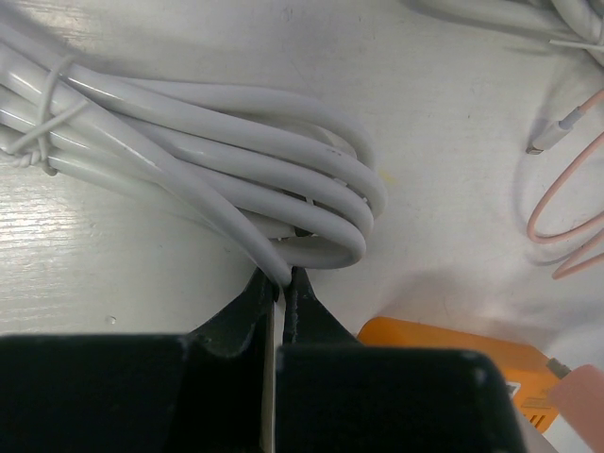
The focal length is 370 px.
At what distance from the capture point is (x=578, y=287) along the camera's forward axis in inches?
9.43

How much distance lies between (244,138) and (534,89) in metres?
0.135

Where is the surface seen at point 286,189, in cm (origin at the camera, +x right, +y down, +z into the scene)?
(-0.4, -1.2, 11.3)

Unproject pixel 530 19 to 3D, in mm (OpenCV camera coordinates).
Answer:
(79, -72, 126)

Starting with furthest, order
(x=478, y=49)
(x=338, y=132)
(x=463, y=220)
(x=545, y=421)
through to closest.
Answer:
1. (x=545, y=421)
2. (x=463, y=220)
3. (x=478, y=49)
4. (x=338, y=132)

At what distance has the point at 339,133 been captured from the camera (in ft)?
0.402

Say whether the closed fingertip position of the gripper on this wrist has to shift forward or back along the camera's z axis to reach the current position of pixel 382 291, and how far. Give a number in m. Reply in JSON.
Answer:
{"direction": "forward", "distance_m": 0.028}

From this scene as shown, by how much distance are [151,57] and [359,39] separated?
2.67 inches

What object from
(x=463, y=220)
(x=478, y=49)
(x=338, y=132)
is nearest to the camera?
(x=338, y=132)

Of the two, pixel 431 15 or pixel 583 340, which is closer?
pixel 431 15

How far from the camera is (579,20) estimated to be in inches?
4.78

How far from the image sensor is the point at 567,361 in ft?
0.905

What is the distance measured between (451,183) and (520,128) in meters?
0.041

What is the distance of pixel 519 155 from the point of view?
6.83 inches

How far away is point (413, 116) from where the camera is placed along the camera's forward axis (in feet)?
0.476

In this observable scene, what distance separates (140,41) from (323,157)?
2.44 inches

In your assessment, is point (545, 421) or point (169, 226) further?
point (545, 421)

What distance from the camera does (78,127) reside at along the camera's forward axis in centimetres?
9.4

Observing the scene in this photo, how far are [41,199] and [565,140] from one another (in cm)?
22.3

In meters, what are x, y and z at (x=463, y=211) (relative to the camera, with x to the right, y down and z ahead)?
(0.078, -0.008, 0.175)

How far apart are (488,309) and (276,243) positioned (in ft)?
0.497

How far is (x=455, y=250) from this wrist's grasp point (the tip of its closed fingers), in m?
0.090

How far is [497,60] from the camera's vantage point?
148mm

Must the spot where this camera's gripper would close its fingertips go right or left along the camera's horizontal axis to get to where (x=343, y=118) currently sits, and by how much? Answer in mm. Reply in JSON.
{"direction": "right", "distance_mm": 20}

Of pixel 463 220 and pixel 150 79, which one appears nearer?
pixel 150 79

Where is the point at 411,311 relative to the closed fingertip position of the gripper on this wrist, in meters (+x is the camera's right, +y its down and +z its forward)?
(0.064, 0.025, 0.042)

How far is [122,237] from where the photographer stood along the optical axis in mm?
125
